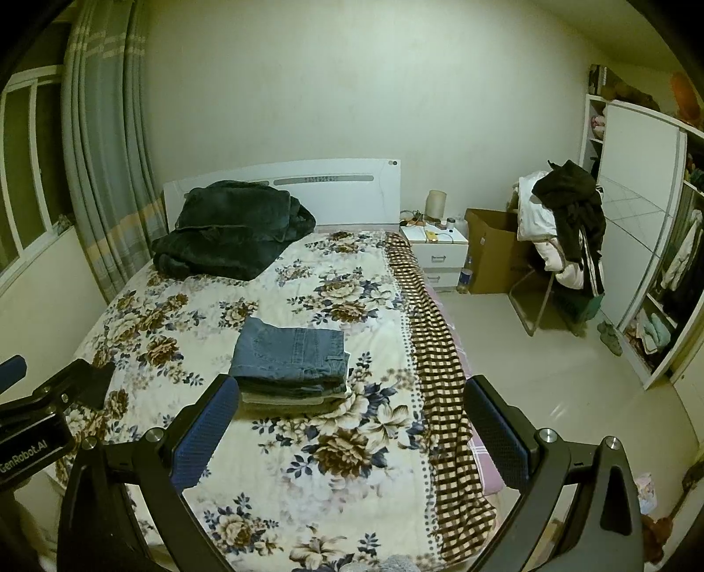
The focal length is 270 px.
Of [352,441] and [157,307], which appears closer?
[352,441]

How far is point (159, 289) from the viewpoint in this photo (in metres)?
1.306

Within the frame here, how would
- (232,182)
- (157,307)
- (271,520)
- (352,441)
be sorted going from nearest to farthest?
(271,520)
(352,441)
(157,307)
(232,182)

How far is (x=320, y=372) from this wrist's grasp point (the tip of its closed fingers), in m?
0.665

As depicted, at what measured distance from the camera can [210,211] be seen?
1460mm

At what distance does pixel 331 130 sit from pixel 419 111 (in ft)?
2.140

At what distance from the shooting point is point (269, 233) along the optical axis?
1535mm

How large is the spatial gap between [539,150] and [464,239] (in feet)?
3.956

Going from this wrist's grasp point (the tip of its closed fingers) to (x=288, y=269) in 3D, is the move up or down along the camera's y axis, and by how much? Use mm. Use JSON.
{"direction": "up", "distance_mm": 189}

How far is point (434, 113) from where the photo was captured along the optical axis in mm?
1575

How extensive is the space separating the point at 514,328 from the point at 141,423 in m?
2.288

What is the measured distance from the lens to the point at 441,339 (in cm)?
102.6

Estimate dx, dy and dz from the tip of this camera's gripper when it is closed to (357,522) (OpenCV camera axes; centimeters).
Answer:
(2.1, 55.5, 40.9)

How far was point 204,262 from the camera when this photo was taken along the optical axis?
1363 mm

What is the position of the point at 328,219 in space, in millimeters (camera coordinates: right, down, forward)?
(-157, -576, 1928)

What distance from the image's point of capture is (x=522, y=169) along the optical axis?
1832 mm

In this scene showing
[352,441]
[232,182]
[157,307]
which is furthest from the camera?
[232,182]

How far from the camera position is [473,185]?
194.1 cm

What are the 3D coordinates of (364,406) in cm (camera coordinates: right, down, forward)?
(4.6, 34.4, 81.9)

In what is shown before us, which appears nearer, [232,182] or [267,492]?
[267,492]

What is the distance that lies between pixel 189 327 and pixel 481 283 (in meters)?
2.082

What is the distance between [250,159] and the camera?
1.700m

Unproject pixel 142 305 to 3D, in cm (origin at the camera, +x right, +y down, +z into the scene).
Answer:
(-115.6, 3.8, 119.9)

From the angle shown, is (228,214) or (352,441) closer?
(352,441)

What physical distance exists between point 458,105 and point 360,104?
74.2 cm

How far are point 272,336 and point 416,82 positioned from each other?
6.196 ft

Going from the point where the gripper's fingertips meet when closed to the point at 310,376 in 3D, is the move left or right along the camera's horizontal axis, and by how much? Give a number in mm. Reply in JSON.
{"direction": "left", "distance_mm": 113}
